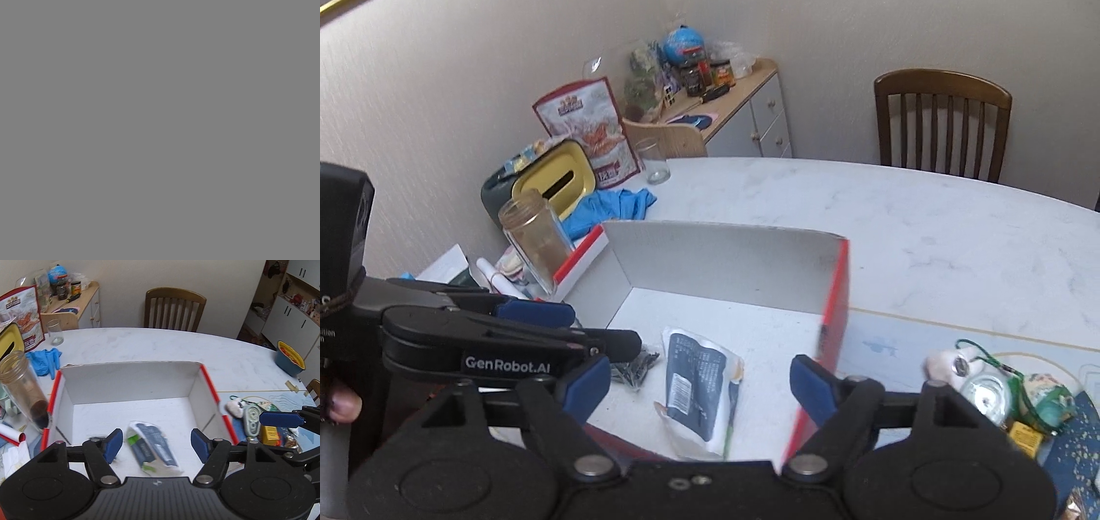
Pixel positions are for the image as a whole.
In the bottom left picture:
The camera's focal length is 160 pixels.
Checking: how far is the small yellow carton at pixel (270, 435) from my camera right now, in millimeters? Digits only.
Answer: 308
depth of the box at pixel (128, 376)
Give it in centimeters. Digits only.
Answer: 31.1
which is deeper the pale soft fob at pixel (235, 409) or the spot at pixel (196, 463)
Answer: pale soft fob at pixel (235, 409)
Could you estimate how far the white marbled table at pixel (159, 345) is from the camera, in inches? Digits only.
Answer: 20.6
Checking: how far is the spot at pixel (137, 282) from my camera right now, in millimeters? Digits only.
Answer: 954
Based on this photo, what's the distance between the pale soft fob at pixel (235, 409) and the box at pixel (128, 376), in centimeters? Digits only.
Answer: 26.2
